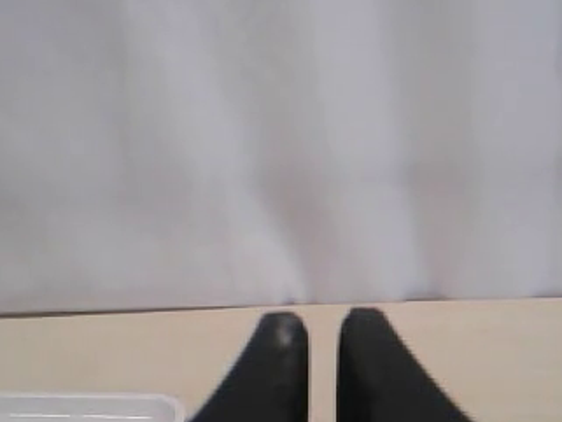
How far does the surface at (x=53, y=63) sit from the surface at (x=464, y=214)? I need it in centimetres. 35.0 cm
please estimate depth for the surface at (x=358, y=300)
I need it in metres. 0.737 m
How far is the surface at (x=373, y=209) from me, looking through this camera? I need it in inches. 27.7 in
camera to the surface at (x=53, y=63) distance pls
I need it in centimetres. 68.0 cm
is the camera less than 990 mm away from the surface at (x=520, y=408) yes
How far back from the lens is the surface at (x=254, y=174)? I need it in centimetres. 70.0 cm
